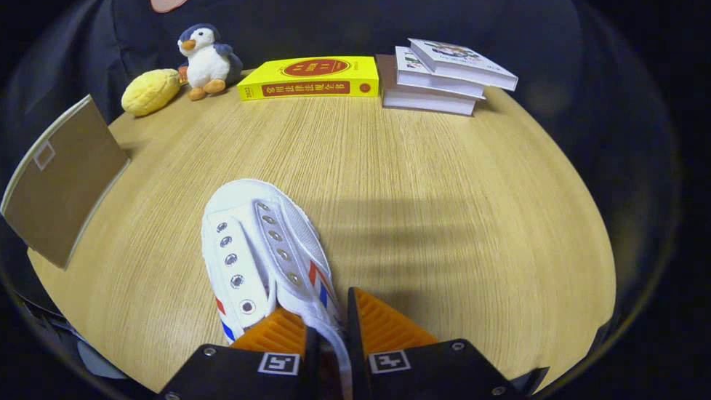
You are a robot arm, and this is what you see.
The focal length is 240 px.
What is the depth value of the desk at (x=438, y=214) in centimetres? About 21.5 cm
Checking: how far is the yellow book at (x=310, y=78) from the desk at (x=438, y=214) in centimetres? About 32.6 cm
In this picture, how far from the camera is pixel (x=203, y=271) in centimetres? About 17.1 cm
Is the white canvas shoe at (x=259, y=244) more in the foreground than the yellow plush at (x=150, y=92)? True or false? True
